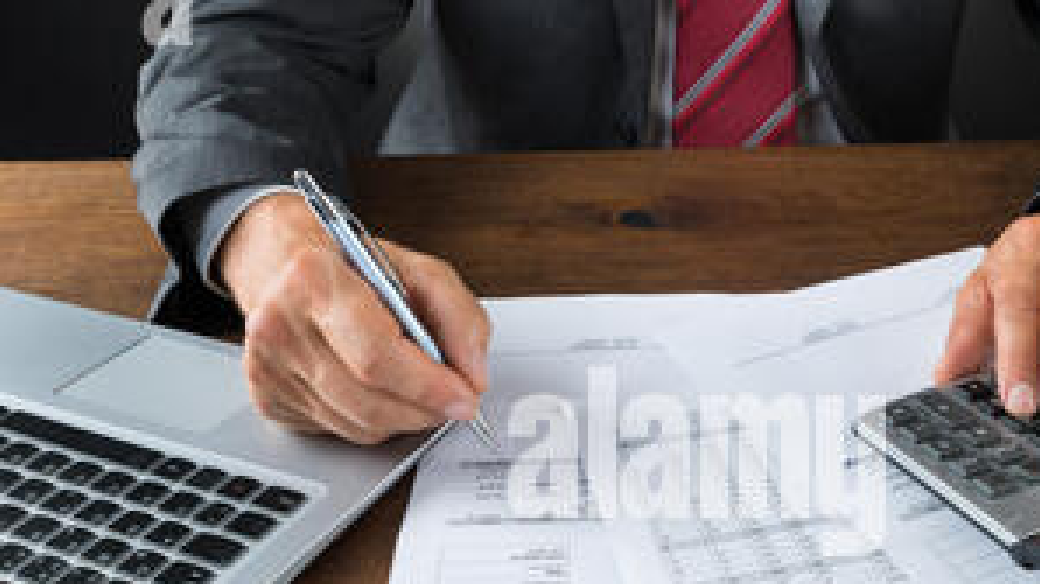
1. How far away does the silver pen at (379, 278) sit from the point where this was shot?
About 23.5 inches.
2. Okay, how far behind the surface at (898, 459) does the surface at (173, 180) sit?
About 4.9 inches.
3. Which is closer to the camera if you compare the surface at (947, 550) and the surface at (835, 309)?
The surface at (947, 550).
